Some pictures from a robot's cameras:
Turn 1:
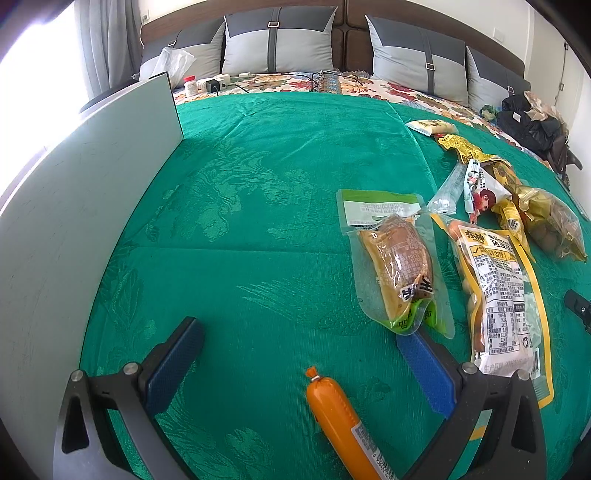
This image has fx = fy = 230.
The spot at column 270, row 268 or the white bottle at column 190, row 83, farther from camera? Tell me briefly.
The white bottle at column 190, row 83, by depth.

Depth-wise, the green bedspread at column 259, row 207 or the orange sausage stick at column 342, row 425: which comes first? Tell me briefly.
The nearer one is the orange sausage stick.

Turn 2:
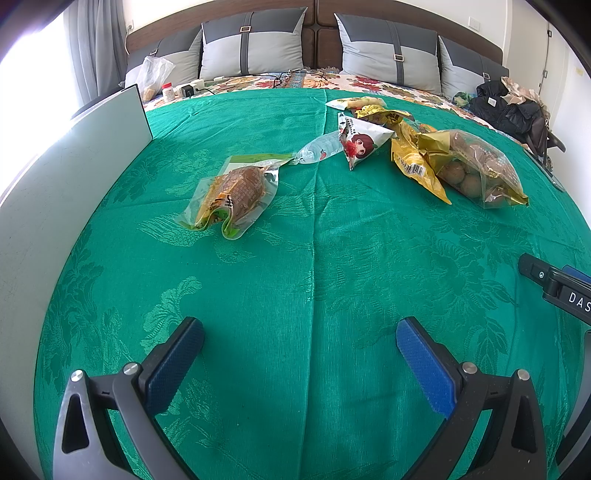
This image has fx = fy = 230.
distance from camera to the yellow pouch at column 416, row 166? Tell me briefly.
16.8 cm, roughly.

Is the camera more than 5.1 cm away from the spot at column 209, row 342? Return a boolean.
True

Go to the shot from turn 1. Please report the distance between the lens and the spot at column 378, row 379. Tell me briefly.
Looks like 9.5 cm.

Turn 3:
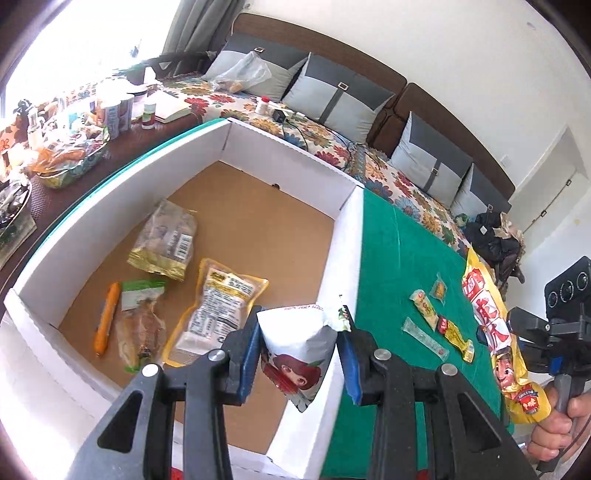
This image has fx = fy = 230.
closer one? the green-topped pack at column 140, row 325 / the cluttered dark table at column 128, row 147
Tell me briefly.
Pretty sure it's the green-topped pack.

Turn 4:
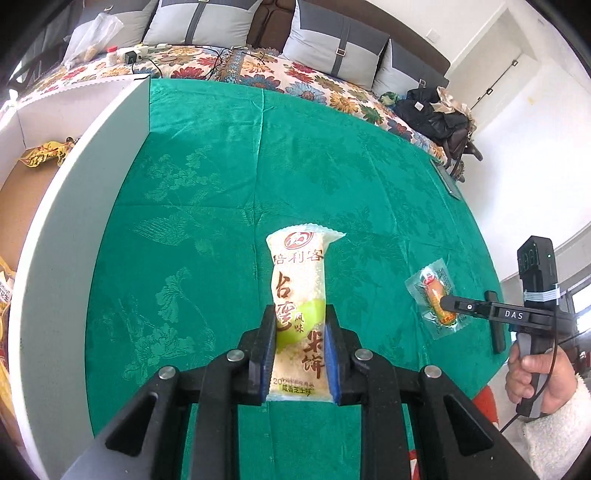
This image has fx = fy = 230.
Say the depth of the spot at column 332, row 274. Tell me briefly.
Its depth is about 26.7 cm.

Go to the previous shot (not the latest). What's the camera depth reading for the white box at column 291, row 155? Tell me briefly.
That's 41.8 cm.

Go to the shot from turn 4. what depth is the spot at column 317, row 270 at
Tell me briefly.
Looks like 11.4 cm.

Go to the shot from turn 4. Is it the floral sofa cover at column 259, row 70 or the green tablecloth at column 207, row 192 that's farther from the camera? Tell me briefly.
That's the floral sofa cover.

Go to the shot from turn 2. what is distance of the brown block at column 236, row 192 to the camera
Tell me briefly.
The depth is 13.8 cm.

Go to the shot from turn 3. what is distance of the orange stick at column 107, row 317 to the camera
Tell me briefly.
Approximately 18.1 cm.

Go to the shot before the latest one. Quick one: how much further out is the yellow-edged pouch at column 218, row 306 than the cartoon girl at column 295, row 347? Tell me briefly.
15.6 cm behind.

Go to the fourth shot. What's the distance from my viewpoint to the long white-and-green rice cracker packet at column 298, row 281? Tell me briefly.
I'd say 11.3 cm.

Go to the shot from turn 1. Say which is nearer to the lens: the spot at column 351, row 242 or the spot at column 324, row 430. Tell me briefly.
The spot at column 324, row 430, I think.

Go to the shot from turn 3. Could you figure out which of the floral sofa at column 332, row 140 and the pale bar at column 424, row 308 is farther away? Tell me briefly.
It would be the floral sofa.

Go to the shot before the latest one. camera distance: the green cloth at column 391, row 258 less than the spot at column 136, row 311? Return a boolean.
False

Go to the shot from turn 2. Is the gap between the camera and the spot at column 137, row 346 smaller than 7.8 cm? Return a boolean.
False

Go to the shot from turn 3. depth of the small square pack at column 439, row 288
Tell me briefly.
Looks like 50.3 cm.

